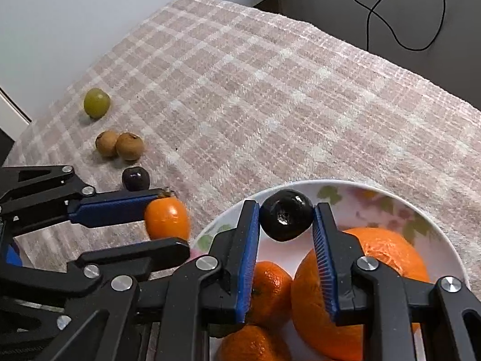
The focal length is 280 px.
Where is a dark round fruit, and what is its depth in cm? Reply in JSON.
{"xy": [286, 216], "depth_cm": 11.5}
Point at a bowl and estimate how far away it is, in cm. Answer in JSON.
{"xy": [440, 239], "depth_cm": 14.1}
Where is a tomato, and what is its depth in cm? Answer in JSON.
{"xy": [167, 218], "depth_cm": 12.5}
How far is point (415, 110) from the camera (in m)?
0.233
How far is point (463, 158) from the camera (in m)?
0.201
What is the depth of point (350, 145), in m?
0.221
